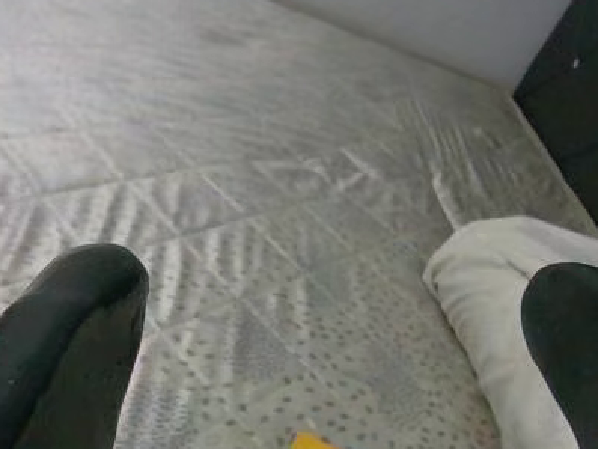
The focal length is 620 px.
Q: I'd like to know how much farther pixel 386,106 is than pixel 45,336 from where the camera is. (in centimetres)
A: 108.6
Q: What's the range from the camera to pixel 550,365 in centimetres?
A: 9.5
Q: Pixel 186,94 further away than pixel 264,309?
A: yes
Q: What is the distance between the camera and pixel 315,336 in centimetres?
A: 62.1
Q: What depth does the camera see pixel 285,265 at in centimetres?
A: 68.8
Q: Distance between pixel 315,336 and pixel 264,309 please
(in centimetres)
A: 5.9
